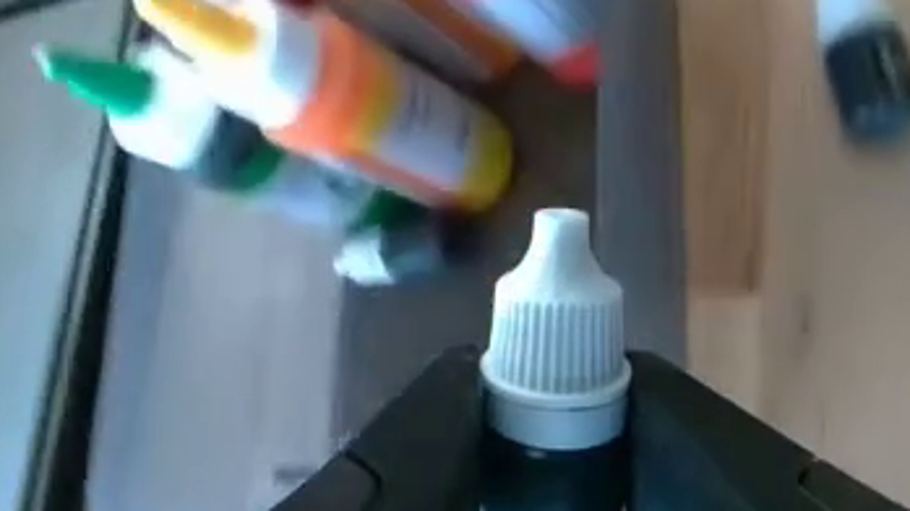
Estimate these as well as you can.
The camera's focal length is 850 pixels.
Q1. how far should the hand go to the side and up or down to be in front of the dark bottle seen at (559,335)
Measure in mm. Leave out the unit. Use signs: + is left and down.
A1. +3, -16

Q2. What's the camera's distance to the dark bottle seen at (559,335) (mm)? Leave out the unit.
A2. 90

